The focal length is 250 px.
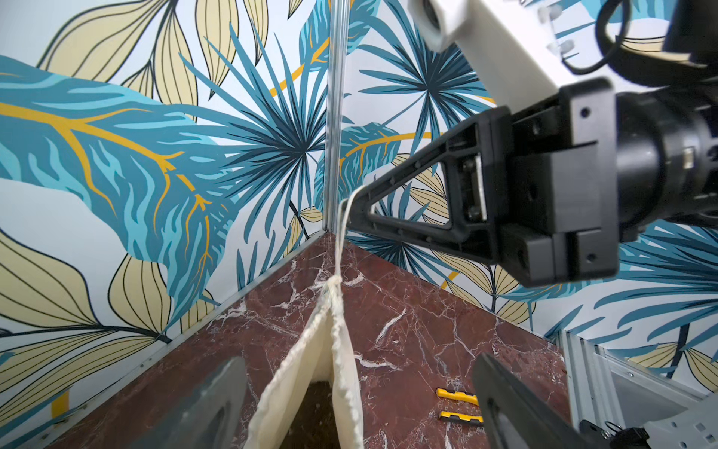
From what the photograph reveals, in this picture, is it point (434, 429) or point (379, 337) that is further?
point (379, 337)

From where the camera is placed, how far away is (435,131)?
61.8 centimetres

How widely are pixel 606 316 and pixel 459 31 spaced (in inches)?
30.01

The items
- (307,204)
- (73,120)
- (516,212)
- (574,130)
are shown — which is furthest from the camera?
(307,204)

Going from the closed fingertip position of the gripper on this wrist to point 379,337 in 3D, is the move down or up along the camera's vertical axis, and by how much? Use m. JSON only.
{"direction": "down", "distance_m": 0.192}

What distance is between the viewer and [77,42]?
29.5 centimetres

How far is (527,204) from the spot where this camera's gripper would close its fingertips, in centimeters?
9.1

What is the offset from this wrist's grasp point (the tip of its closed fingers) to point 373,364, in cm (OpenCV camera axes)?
(2.9, 22.4, 42.5)

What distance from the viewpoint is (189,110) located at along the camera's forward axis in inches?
16.53

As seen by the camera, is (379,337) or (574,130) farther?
(379,337)

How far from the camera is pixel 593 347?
2.036ft

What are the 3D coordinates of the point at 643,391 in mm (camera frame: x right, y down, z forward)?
(617, 341, 544)

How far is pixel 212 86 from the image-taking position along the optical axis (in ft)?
1.44

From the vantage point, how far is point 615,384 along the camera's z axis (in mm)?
548

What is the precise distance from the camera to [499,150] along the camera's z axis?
11.0cm

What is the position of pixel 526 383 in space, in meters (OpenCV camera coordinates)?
(0.353, 0.316, 0.529)

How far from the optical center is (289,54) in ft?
1.82

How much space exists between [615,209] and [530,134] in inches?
1.52

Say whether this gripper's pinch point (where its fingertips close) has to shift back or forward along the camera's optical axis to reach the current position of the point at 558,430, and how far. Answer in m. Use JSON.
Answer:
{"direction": "back", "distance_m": 0.035}

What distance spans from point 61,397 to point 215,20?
61.1 centimetres

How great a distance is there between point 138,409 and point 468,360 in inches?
24.42

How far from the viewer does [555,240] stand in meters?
0.09

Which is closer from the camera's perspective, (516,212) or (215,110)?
(516,212)

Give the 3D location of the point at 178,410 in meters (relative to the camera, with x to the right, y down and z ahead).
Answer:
(-0.048, 0.047, 0.068)

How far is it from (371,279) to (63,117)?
24.89 inches

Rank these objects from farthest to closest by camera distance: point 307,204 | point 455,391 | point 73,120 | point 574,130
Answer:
point 307,204 → point 455,391 → point 73,120 → point 574,130

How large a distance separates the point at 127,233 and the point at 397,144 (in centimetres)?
59.1
